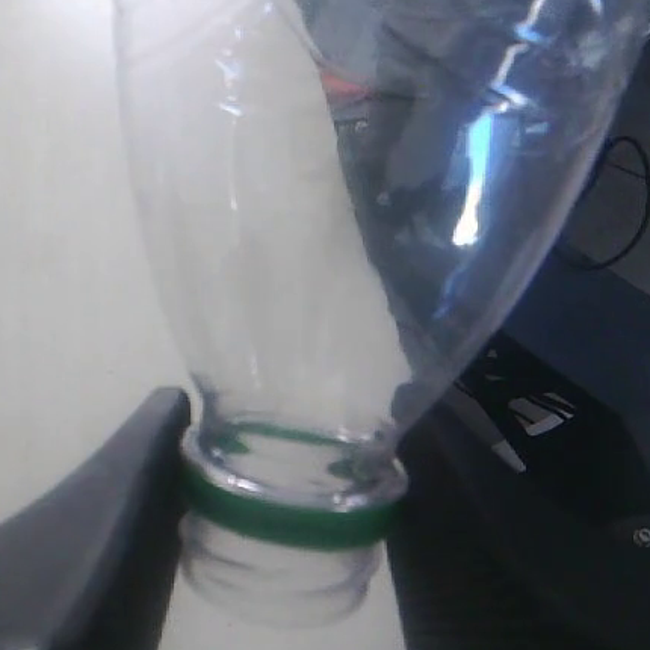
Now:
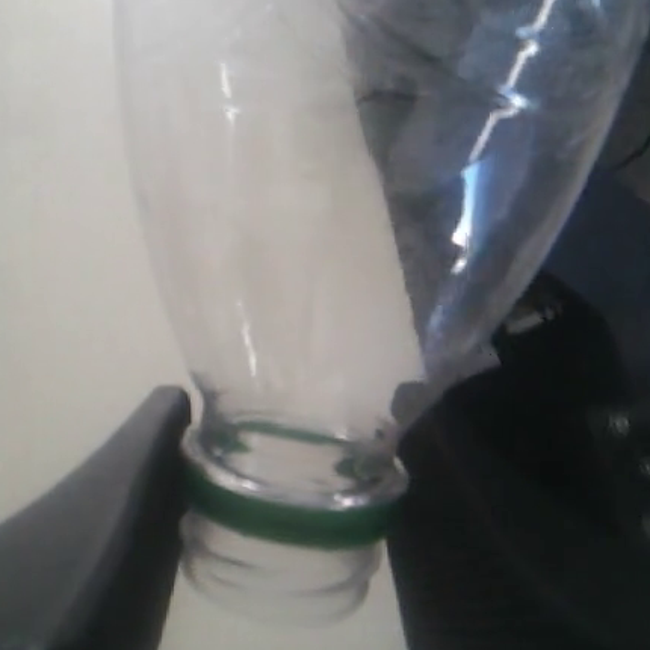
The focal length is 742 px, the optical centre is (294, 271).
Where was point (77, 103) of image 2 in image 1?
[91, 241]
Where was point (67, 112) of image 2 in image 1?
[81, 251]
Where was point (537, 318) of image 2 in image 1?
[556, 418]
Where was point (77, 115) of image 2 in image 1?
[91, 253]
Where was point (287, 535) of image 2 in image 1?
moved
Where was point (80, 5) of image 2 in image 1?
[90, 147]
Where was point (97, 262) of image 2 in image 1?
[116, 396]
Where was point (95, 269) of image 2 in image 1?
[115, 404]
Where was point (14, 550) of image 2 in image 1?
on the gripper
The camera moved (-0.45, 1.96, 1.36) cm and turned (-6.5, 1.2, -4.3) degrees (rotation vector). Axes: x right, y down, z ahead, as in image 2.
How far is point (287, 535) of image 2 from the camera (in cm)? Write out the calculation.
Match in image 1: it moved, so can't triangulate
Depth ≈ 10.3 cm
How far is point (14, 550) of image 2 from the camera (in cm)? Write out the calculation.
Match in image 1: it moves with the camera, so can't triangulate
Depth ≈ 6.9 cm
